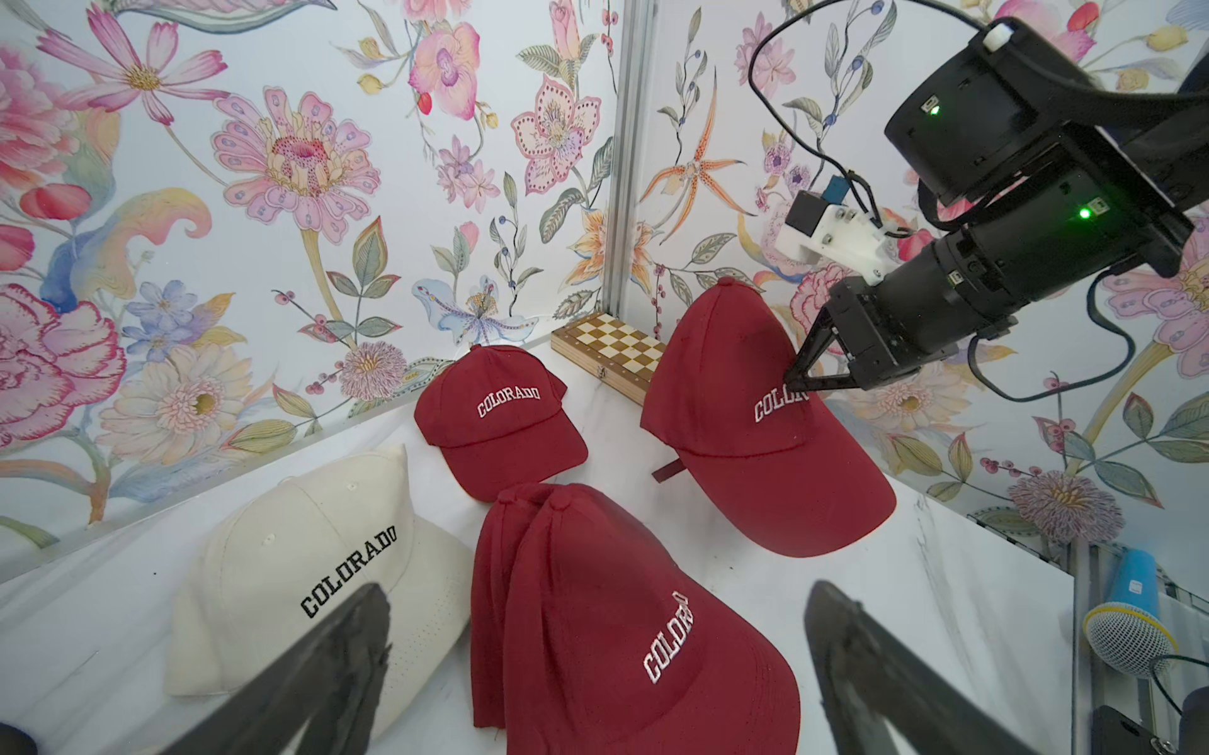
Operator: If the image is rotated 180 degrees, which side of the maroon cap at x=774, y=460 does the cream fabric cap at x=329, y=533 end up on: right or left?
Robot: Right
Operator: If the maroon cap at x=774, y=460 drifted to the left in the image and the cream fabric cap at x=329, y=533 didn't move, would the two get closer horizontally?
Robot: Yes
